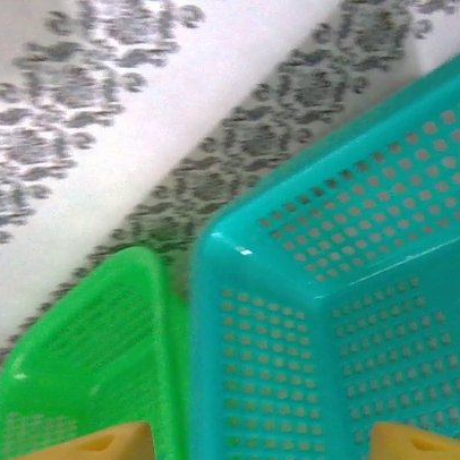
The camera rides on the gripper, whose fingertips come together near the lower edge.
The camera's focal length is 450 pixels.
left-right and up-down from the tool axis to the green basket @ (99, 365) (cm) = 17.2 to the left, 22.2 down
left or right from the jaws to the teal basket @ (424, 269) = right
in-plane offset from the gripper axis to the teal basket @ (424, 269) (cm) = 11.2 to the right, 5.4 down
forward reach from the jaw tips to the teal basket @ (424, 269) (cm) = 20.5
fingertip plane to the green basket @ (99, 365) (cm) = 32.1
